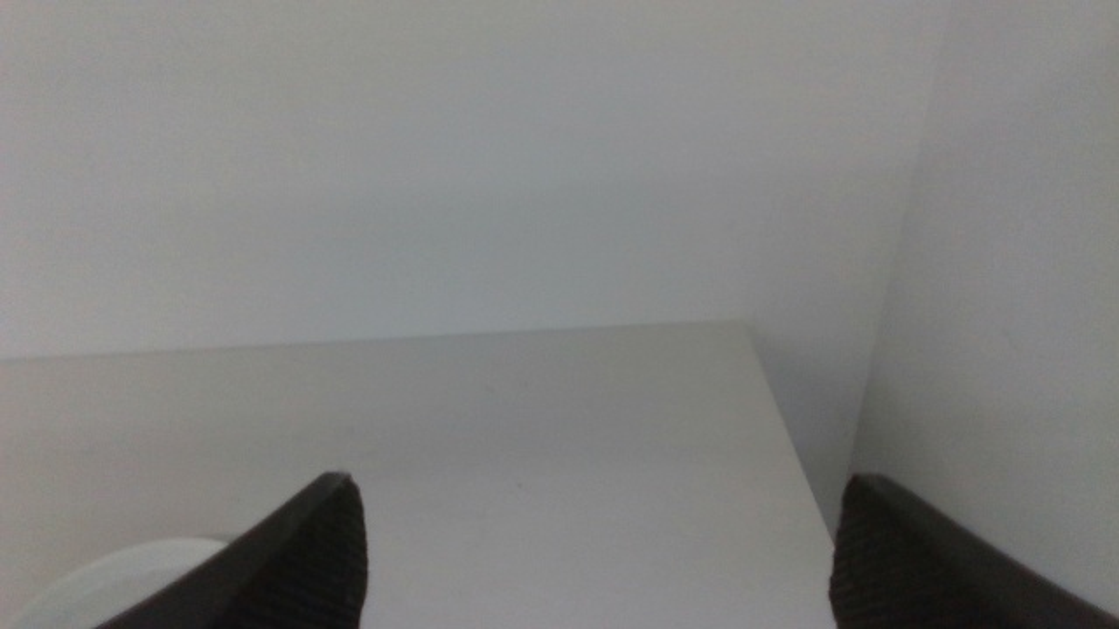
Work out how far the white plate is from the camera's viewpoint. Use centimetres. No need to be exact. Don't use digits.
Fifty-four centimetres
